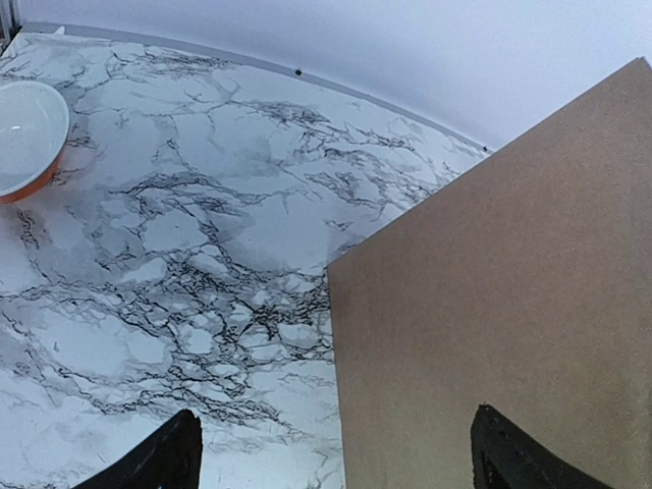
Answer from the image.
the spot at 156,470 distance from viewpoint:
65 mm
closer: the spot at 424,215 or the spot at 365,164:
the spot at 424,215
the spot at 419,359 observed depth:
214 mm
